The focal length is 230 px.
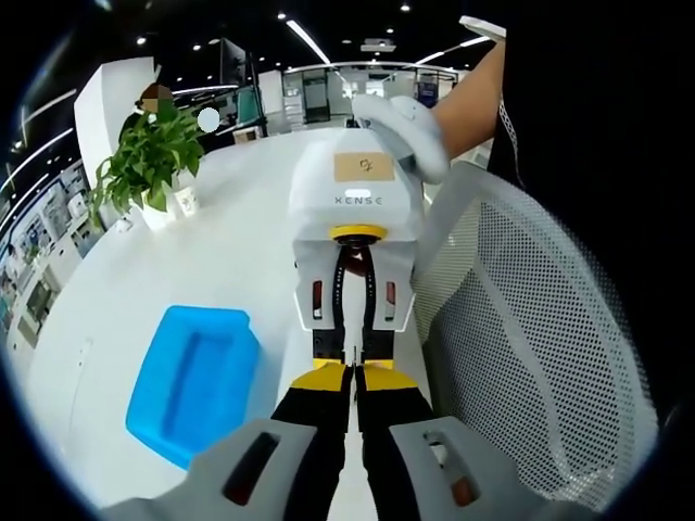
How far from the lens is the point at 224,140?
1562 millimetres

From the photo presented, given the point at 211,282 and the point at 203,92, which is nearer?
the point at 211,282

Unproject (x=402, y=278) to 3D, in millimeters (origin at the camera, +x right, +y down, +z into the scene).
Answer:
(35, 11, 153)

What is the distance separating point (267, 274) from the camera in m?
0.320

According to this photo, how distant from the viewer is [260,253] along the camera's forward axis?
358 millimetres

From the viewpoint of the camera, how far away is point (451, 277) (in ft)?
0.887

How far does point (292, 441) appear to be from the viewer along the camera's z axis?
4.7cm

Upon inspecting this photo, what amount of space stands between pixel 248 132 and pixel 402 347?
326.9 cm

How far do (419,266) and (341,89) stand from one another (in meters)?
6.103

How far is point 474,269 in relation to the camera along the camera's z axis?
9.24 inches

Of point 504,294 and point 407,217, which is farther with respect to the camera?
point 504,294

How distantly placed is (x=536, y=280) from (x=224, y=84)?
262.05 inches

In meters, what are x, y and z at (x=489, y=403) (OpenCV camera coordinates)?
(0.122, 0.125, 0.147)

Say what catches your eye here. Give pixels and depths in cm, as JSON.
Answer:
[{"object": "container", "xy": [190, 380], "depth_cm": 18.7}, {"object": "tweezers", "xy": [353, 354], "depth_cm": 22.1}]

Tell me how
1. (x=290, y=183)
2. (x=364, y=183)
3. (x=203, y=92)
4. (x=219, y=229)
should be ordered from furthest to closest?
1. (x=203, y=92)
2. (x=290, y=183)
3. (x=219, y=229)
4. (x=364, y=183)

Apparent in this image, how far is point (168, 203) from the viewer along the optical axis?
442 mm

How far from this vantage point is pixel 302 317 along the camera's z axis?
152 mm

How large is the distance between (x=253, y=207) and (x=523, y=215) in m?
0.514
